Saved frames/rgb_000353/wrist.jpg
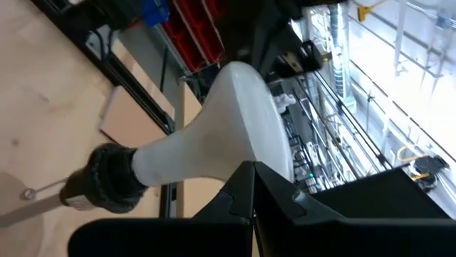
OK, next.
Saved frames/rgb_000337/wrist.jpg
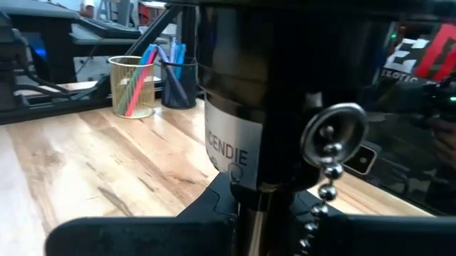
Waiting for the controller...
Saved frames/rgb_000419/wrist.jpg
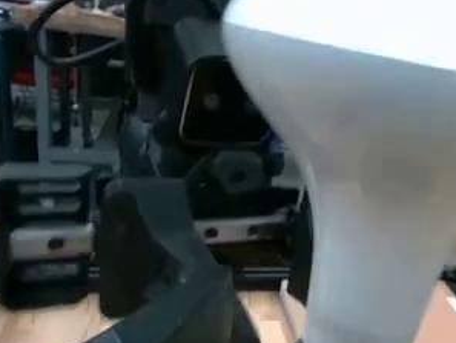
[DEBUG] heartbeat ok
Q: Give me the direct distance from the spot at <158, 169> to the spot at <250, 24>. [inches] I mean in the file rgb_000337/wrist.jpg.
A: 10 inches
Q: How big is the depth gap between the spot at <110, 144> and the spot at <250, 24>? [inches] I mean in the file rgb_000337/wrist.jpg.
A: 10 inches
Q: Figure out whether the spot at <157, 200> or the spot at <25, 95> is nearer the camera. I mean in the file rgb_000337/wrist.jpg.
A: The spot at <157, 200>
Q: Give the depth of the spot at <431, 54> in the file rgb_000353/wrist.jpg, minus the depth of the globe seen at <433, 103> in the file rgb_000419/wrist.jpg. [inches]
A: 109 inches
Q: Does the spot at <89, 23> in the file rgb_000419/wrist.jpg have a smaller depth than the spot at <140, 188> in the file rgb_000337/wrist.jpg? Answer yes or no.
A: No
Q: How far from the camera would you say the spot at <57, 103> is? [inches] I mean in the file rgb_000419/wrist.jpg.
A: 110 inches
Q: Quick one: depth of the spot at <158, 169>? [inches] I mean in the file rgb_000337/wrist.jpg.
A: 11 inches
